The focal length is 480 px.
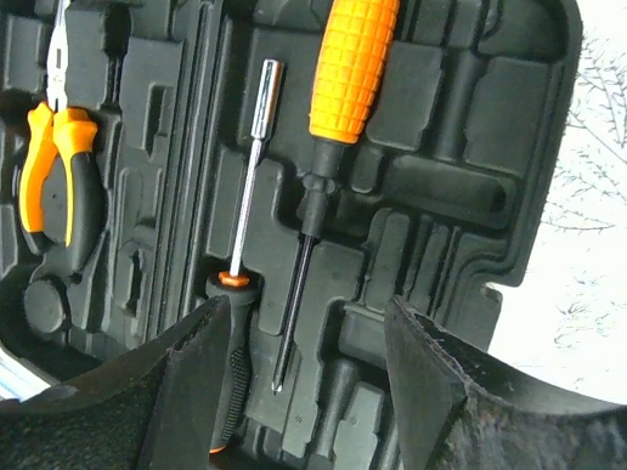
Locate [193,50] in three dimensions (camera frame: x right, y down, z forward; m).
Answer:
(-0.054, -0.083, 0.214)

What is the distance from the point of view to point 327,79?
0.187 m

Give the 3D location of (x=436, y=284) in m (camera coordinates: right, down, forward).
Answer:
(0.048, 0.019, 0.184)

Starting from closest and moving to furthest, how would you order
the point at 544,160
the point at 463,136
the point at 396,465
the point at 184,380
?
the point at 184,380 < the point at 544,160 < the point at 463,136 < the point at 396,465

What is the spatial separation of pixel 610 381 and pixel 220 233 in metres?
0.178

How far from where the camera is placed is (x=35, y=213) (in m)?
0.286

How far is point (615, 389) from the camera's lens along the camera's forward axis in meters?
0.187

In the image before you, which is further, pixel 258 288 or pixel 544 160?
pixel 258 288

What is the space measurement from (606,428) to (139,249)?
244 mm

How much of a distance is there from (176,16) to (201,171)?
85 millimetres

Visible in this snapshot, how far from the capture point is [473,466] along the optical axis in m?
0.068

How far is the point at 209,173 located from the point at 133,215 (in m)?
0.073

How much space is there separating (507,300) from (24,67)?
0.917 feet

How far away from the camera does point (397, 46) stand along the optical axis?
0.182 metres

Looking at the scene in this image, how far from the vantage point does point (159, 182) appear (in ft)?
0.860

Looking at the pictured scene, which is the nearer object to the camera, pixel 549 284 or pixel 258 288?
pixel 549 284

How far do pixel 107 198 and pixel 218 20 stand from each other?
0.128 metres

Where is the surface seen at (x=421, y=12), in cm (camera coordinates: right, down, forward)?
(4.2, -8.6, 18.6)

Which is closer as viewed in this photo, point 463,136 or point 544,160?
point 544,160

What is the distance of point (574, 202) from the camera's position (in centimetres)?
18.5

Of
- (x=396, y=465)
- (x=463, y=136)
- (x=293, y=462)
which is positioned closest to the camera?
(x=463, y=136)

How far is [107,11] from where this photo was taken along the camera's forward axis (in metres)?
0.239

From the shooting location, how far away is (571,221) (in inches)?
7.32
